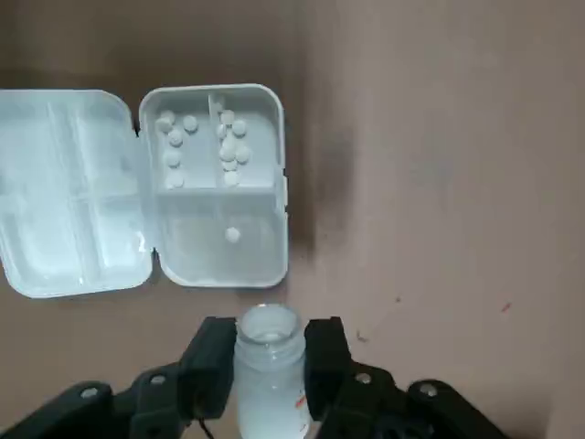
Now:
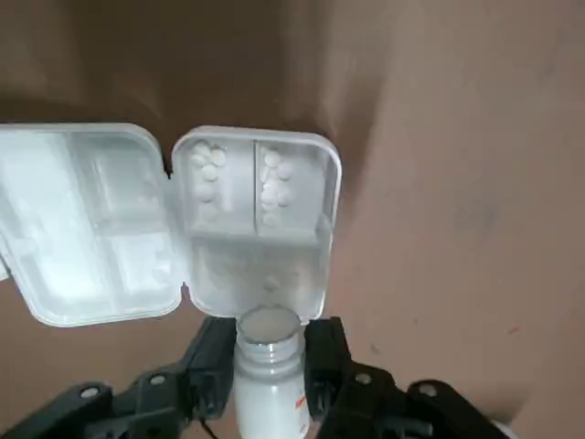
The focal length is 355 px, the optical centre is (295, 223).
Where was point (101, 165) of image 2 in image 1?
[81, 132]
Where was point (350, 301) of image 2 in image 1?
[325, 279]
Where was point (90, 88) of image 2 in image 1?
[76, 73]
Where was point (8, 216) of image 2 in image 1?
out of view
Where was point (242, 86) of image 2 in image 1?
[199, 62]
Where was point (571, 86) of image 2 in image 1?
[483, 41]
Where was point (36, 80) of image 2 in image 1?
[32, 68]
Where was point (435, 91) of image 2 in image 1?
[364, 54]
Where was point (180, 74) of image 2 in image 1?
[148, 56]
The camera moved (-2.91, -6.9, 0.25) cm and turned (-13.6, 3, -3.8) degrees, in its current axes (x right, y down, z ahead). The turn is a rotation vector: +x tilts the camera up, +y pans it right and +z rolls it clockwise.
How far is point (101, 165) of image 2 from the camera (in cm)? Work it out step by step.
Same point in image 1: (81, 132)
Lens distortion: small
Without the rotation = (81, 132) rotated by (13.6, -3, 3.8) degrees = (41, 12)
Parallax in y = 12 − 165 = -153 px
Pixels from centre = 12 − 223 = -211 px
Depth = (focal length × move down − pixels from centre × move ahead) / parallax = (355 × (-6.9) − (-211) × 0.25) / (-153) = (-2449.5 − (-52.75)) / (-153) = -2396.75 / (-153) = 15.7 cm
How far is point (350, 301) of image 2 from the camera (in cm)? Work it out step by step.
Same point in image 1: (325, 279)
Lens distortion: small
Without the rotation = (325, 279) rotated by (13.6, -3, 3.8) degrees = (305, 195)
Parallax in y = 195 − 301 = -106 px
Pixels from centre = 195 − 223 = -28 px
Depth = (focal length × move down − pixels from centre × move ahead) / parallax = (355 × (-6.9) − (-28) × 0.25) / (-106) = (-2449.5 − (-7)) / (-106) = -2442.5 / (-106) = 23.0 cm
